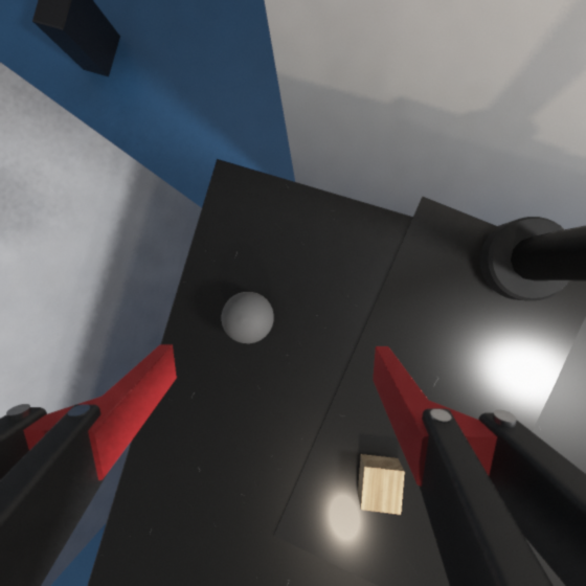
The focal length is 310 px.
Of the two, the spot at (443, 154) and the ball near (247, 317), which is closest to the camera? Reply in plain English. Comparing how far the spot at (443, 154) and the ball near (247, 317) are from the camera, the nearer is the ball near (247, 317).
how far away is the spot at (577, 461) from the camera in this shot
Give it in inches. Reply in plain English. The z-distance from the camera to the spot at (577, 461) is 13.8 inches.
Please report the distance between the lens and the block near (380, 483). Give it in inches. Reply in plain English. The camera sees the block near (380, 483) at a depth of 13.3 inches.
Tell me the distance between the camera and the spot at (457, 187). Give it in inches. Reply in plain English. As far as I can tell, the spot at (457, 187) is 28.6 inches from the camera.
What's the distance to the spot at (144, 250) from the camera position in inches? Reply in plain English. In this image, the depth of the spot at (144, 250) is roughly 26.7 inches.
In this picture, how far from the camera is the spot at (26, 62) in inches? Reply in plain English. Looking through the camera, the spot at (26, 62) is about 52.4 inches away.
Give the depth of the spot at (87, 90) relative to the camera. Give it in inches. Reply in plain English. From the lens, the spot at (87, 90) is about 51.7 inches away.
